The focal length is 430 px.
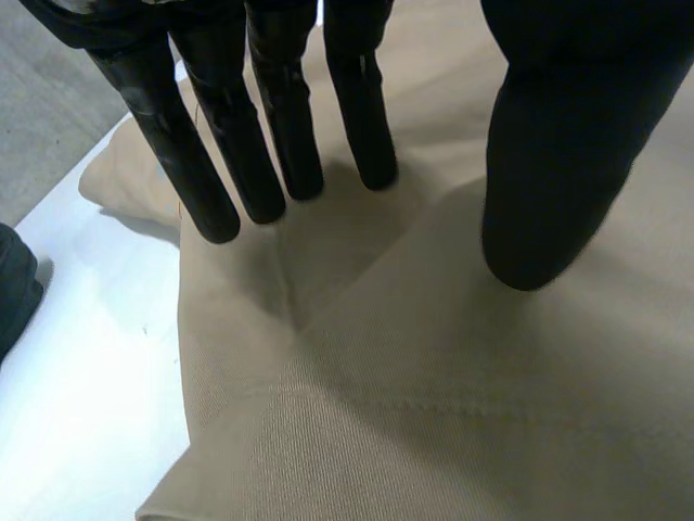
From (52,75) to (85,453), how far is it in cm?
60.8

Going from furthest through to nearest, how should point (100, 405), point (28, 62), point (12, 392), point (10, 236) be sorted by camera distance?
1. point (28, 62)
2. point (10, 236)
3. point (12, 392)
4. point (100, 405)

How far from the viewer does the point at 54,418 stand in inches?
10.26

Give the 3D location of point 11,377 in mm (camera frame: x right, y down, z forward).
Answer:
(-252, 85, 316)

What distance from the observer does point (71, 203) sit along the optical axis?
52.4 centimetres

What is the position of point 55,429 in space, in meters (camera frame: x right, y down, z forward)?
(-0.176, 0.099, 0.254)

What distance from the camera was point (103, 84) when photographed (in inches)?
25.86

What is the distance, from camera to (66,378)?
28.1 cm

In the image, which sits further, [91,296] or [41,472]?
[91,296]

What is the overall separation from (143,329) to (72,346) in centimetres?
7.2

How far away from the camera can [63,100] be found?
628mm

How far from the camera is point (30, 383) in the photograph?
0.297m

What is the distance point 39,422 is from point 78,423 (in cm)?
4.0

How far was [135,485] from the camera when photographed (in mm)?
203

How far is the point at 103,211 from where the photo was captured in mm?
440

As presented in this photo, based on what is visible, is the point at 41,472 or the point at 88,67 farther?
the point at 88,67

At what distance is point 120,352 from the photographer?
272 millimetres

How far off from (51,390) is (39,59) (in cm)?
54.7

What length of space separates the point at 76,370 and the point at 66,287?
0.399 feet

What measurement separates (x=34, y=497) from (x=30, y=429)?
52mm

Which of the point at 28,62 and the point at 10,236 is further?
the point at 28,62

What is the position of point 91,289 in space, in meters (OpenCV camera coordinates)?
(-0.208, 0.020, 0.343)

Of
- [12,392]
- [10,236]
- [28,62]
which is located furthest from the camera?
[28,62]
